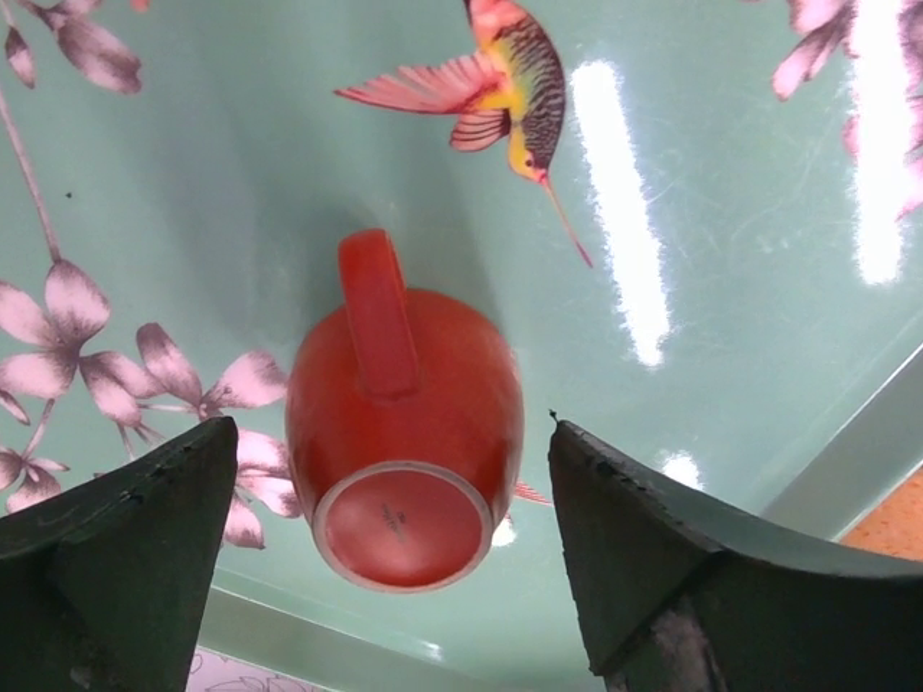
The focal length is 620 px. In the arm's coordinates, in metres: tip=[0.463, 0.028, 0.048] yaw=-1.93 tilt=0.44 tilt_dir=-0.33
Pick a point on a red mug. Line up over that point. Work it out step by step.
Red mug: pixel (405, 392)
Spot straight below the gripper: (389, 430)
Offset right in the picture: about 0.004 m
Offset up in the picture: about 0.018 m
Picture right, in the arm's axes = (cos(yaw), sin(yaw)) = (cos(-1.93), sin(-1.93)) = (-0.352, -0.936)
Picture up, in the arm's axes = (-sin(yaw), cos(yaw)) = (0.936, -0.352)
Move = offset right * picture right + offset up * picture up = 0.004 * (-0.352, -0.936) + 0.018 * (0.936, -0.352) = (0.015, -0.010) m
New position = tip + move = (0.463, 0.028) + (0.015, -0.010) = (0.478, 0.018) m
Length of the move = sqrt(0.015^2 + (-0.010)^2) = 0.018 m
Already lined up (within 0.02 m)? 0.018 < 0.02, so yes
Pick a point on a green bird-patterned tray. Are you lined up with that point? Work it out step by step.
Green bird-patterned tray: pixel (690, 180)
Spot straight below the gripper: (389, 430)
Offset right in the picture: about 0.072 m
Offset up in the picture: about 0.055 m
Picture right, in the arm's axes = (cos(yaw), sin(yaw)) = (cos(-1.93), sin(-1.93)) = (-0.352, -0.936)
Picture up, in the arm's axes = (-sin(yaw), cos(yaw)) = (0.936, -0.352)
Move = offset right * picture right + offset up * picture up = 0.072 * (-0.352, -0.936) + 0.055 * (0.936, -0.352) = (0.026, -0.087) m
New position = tip + move = (0.463, 0.028) + (0.026, -0.087) = (0.489, -0.059) m
Length of the move = sqrt(0.026^2 + (-0.087)^2) = 0.091 m
Lined up (within 0.02 m)? 0.091 >= 0.02, so no
